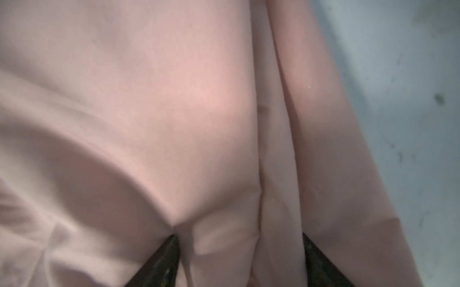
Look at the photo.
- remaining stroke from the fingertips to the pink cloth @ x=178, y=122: 0.4 inches
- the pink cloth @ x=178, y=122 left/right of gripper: left
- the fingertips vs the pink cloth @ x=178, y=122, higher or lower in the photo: lower
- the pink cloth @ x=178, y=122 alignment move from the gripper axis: 0.9 inches to the left / 2.5 inches up
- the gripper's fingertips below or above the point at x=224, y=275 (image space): above
